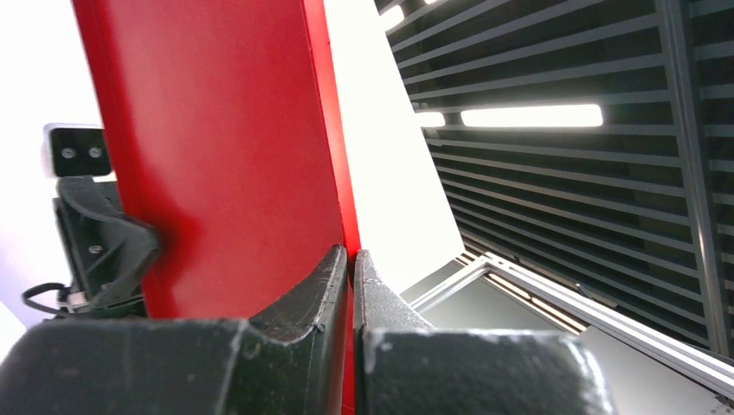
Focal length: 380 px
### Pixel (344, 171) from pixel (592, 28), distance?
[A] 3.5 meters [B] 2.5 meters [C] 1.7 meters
B

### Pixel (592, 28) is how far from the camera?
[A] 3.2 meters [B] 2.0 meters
B

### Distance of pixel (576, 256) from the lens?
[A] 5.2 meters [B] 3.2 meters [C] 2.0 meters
B

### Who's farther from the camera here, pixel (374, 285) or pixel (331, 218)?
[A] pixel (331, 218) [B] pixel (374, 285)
A

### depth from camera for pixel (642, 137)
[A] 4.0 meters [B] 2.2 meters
B

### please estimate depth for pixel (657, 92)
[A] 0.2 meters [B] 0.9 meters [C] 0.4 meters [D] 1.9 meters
D

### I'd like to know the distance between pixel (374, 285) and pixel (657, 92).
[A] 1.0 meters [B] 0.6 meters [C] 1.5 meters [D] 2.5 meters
D

